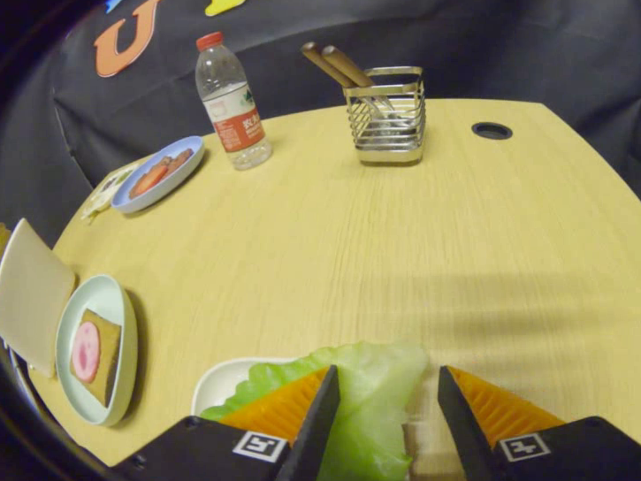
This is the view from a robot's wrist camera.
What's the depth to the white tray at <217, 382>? 16.5 cm
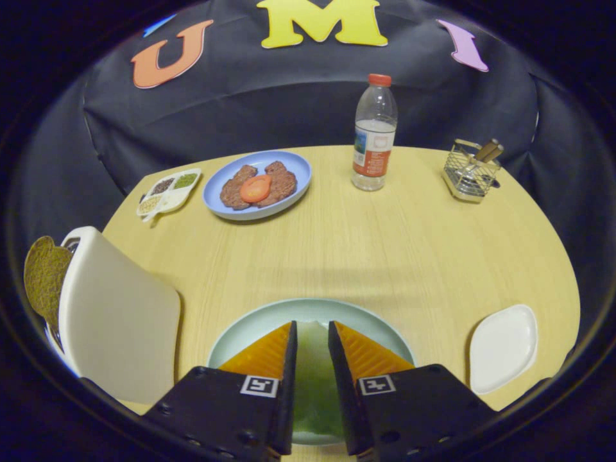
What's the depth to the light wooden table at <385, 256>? 26.2 cm
